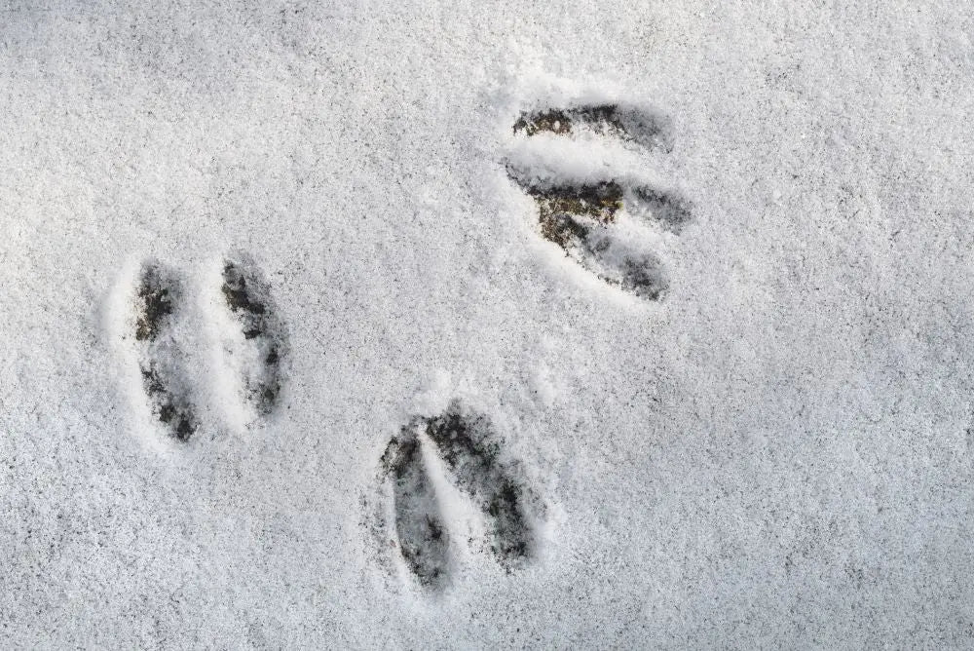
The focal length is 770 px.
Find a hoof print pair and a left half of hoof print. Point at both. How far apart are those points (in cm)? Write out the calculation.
Hoof print pair: pixel (185, 322), depth ~ 23.7 cm
Left half of hoof print: pixel (162, 350), depth ~ 23.8 cm
Gap in the image plane ~ 1.1 cm
Depth gap = 23.8 - 23.7 = 0.1 cm
Straight-line distance = sqrt(gap in the image plane**2 + depth gap**2) = sqrt(1.1**2 + 0.1**2) = 1.1 cm
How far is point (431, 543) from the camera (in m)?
0.24
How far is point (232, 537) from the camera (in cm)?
24.0
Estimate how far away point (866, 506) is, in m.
0.23
